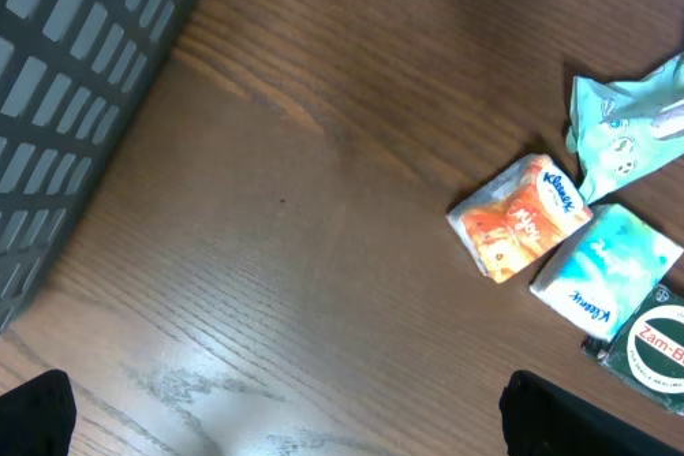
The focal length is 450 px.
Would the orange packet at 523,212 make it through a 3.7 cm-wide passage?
no
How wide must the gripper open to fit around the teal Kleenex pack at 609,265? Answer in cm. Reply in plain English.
My estimate is 7.4 cm.
